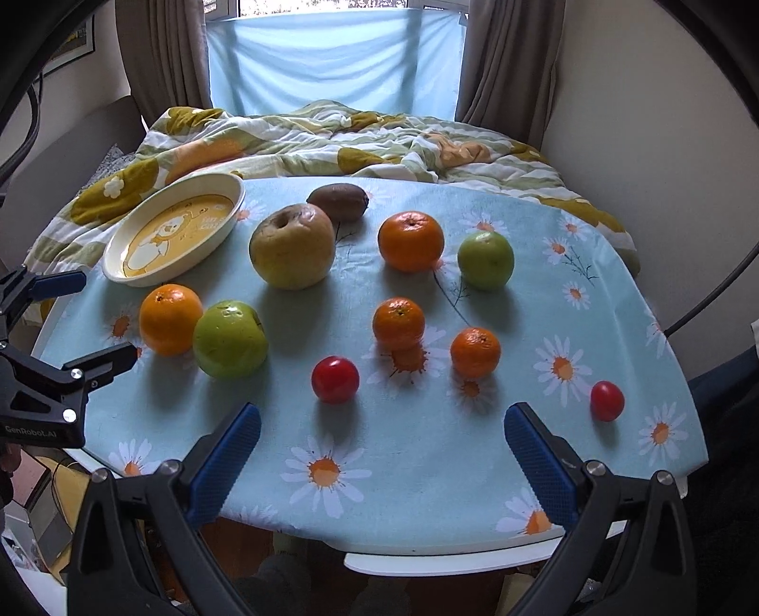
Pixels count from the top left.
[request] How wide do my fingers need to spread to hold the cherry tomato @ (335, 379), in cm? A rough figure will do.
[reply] Roughly 3 cm.
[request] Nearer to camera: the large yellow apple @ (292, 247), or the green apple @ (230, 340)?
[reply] The green apple.
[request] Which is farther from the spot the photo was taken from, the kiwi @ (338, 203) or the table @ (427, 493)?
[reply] The kiwi.
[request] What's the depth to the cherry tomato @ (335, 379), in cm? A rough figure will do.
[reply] Roughly 17 cm.
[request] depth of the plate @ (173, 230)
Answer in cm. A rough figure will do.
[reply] Roughly 28 cm.
